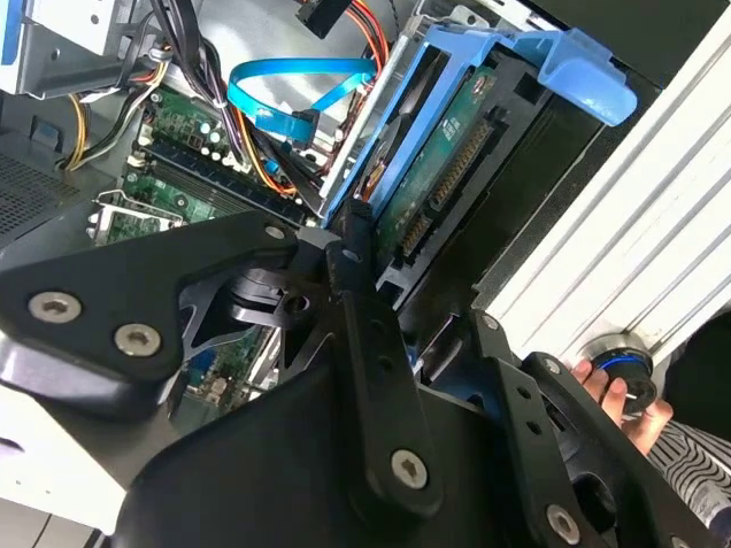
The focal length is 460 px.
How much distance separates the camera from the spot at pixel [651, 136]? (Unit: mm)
364mm
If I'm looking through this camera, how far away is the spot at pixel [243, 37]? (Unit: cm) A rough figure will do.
34cm
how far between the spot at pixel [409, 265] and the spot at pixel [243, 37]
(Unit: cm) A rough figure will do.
30cm
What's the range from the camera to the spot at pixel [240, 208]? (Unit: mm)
379mm
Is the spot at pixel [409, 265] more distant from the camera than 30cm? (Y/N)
N
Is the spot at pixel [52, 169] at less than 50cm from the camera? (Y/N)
Y
